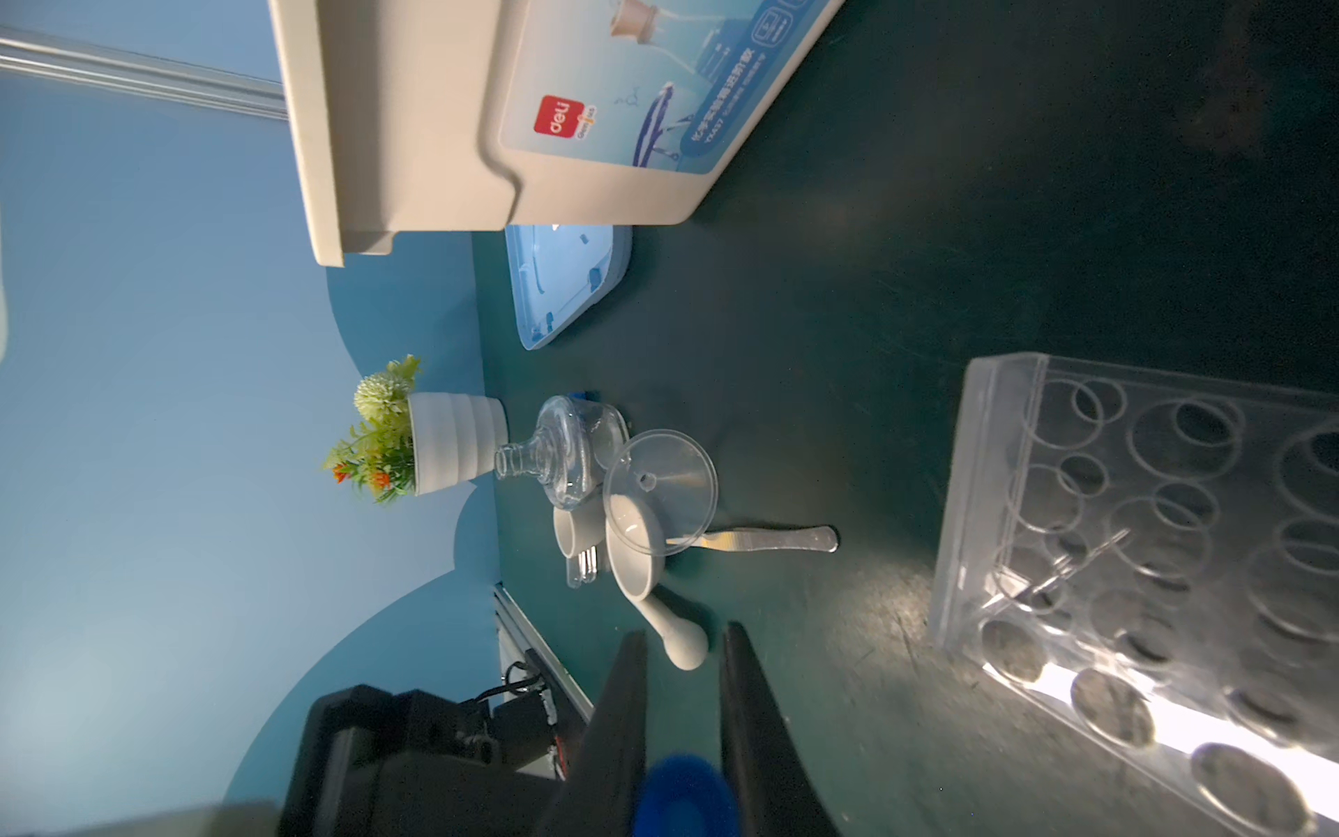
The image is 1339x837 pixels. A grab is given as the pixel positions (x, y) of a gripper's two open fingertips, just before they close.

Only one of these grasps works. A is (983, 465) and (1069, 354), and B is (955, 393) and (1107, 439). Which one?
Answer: B

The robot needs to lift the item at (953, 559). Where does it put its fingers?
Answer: [[948, 472], [1082, 519]]

